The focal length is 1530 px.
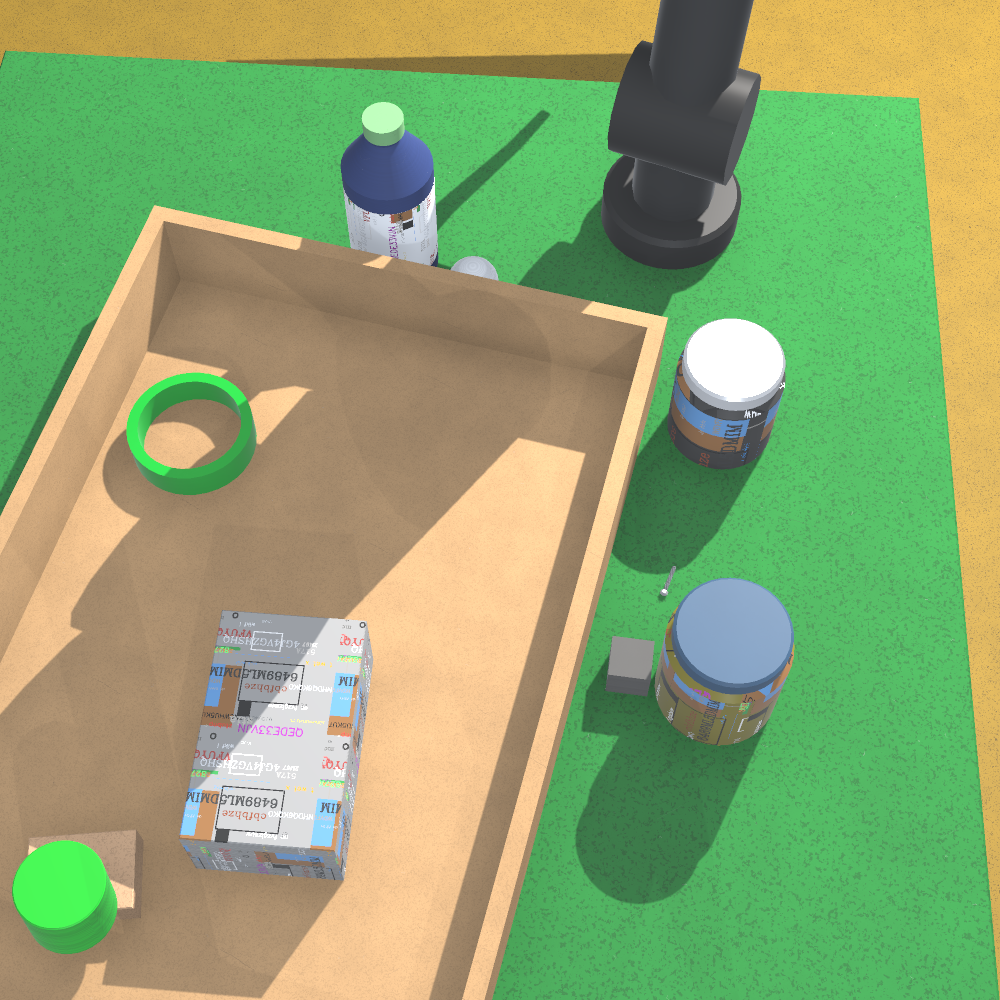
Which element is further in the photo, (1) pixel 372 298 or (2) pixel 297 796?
(1) pixel 372 298

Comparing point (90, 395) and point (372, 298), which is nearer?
point (90, 395)

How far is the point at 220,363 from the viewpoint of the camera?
1.18 meters

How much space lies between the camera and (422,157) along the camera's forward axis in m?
1.12

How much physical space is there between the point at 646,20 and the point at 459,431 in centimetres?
164.3

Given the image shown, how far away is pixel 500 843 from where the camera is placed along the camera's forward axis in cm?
99.3

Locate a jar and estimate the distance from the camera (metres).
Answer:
(726, 393), 1.057 metres

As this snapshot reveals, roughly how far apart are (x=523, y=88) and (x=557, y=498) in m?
0.41

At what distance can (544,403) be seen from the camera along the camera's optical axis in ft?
3.81

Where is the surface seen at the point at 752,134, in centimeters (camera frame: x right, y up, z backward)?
(21.5, 31.1, -130.0)

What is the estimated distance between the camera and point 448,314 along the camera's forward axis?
116.1 centimetres

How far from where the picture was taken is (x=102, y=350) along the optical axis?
1101 millimetres

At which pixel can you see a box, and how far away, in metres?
(279, 746), 0.958 metres

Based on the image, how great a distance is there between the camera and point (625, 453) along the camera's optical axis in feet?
3.46

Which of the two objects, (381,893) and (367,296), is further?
(367,296)

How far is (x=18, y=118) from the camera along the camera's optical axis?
130.7 centimetres

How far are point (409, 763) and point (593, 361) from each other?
34.2 centimetres

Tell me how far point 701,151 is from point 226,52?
1622 millimetres

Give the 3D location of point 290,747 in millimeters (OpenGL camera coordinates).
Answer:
(-131, -155, -957)
